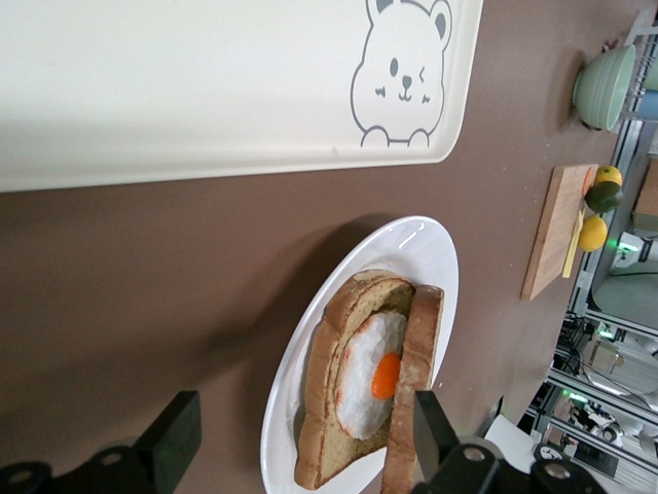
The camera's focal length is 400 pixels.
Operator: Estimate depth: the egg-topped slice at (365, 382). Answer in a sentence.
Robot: Measured from the camera, the egg-topped slice at (365, 382) is 260 mm away.
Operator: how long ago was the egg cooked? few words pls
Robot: Can't tell from a photo.
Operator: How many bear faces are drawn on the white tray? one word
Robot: One
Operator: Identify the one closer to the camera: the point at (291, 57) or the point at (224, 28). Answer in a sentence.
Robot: Out of the point at (291, 57) and the point at (224, 28), closest to the camera is the point at (224, 28).
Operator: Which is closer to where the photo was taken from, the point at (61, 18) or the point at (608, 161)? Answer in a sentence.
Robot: Between the point at (608, 161) and the point at (61, 18), the nearer to the camera turns out to be the point at (61, 18).
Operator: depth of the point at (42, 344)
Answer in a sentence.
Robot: The camera is separated from the point at (42, 344) by 141 mm.
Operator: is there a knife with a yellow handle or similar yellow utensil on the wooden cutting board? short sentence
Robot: Yes, there's a yellow utensil on the board.
